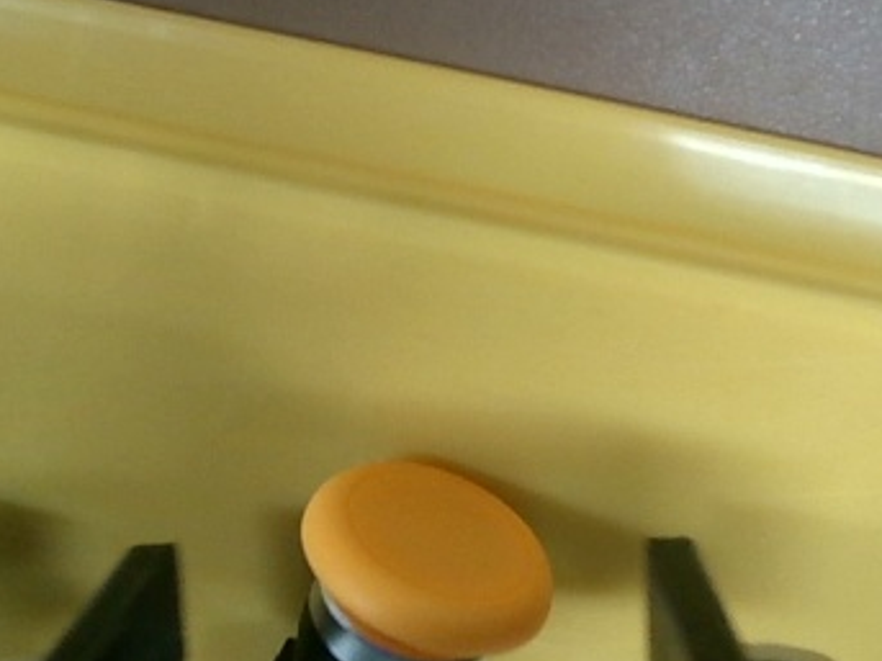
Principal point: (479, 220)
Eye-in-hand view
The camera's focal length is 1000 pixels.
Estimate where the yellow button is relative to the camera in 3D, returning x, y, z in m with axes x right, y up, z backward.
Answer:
[-0.007, -0.050, -0.144]
